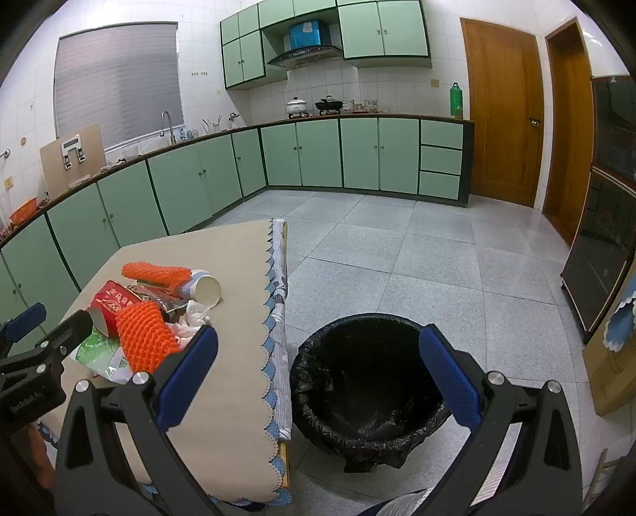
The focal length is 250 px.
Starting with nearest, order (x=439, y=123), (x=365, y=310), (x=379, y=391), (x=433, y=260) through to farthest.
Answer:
(x=379, y=391) → (x=365, y=310) → (x=433, y=260) → (x=439, y=123)

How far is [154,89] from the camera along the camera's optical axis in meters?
1.516

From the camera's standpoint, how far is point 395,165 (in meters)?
1.969

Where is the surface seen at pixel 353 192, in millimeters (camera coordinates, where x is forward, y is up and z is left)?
(2314, 660, -334)

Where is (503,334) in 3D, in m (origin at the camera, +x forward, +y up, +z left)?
(0.770, -0.311, -0.773)

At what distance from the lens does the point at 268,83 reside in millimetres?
2411

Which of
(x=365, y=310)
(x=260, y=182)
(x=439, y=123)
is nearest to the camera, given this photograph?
(x=365, y=310)

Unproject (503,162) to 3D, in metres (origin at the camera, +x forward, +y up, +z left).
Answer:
(1.846, 1.010, -1.914)

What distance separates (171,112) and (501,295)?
3.049 meters

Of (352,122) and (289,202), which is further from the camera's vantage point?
(289,202)

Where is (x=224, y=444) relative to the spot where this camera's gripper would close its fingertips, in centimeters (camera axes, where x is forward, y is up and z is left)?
(4.6, -14.6, 9.5)

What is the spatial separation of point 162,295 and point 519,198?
2992 mm

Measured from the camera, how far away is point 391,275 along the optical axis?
1.200m

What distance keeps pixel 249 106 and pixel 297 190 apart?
58.63 inches

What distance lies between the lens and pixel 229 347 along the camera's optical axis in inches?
11.07

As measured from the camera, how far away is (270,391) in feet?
0.742

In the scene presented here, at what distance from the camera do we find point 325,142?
212.9 centimetres

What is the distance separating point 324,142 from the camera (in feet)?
7.010

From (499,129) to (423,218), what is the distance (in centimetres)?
143.0

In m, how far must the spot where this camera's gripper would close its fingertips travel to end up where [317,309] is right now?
0.941

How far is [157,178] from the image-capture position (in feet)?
4.829

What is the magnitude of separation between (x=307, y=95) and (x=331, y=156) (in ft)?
3.247

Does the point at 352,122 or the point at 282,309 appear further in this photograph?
the point at 352,122

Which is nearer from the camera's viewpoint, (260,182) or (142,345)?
(142,345)

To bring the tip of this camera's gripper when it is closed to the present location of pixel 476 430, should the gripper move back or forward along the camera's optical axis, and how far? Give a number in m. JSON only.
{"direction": "back", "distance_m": 0.082}

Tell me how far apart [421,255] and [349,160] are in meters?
1.259

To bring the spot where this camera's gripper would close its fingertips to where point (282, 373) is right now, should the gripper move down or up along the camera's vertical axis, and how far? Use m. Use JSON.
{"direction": "down", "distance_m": 0.088}
